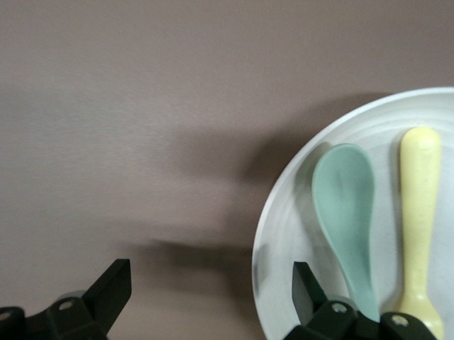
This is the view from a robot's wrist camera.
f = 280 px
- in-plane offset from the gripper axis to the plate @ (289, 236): 0.048m to the right, then 0.022m up.
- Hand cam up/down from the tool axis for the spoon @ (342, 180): Up.
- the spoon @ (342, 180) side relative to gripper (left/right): Right.
